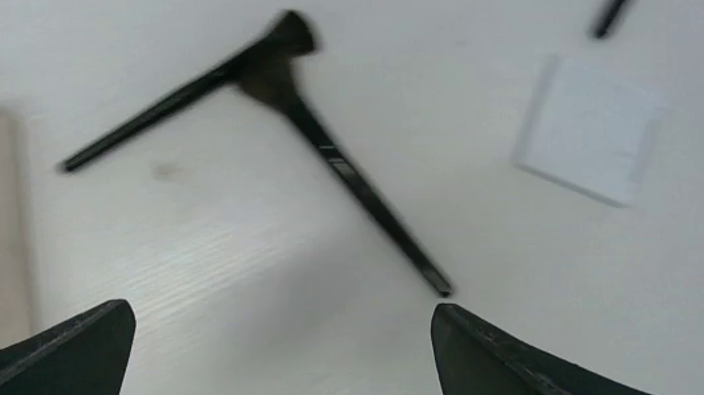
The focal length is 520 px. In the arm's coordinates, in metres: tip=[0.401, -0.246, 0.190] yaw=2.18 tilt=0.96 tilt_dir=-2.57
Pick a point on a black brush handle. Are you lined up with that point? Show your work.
Black brush handle: pixel (298, 113)
Where the gripper would land if lowered straight down: (275, 302)
Error right in the image ~ 0.012 m
Error up in the image ~ 0.113 m
Image right, in the arm's axes = (cos(yaw), sin(yaw)) = (cos(2.18), sin(2.18)) = (-0.572, 0.820)
Image up, in the arm's axes = (-sin(yaw), cos(yaw)) = (-0.820, -0.572)
Move = error right * image right + error up * image up = 0.012 * (-0.572, 0.820) + 0.113 * (-0.820, -0.572) = (-0.100, -0.055) m
Target = tip + move = (0.401, -0.246) + (-0.100, -0.055) = (0.301, -0.301) m
Distance to move = sqrt((-0.100)**2 + (-0.055)**2) = 0.114 m
Lined up (within 0.02 m)? 0.114 >= 0.02, so no
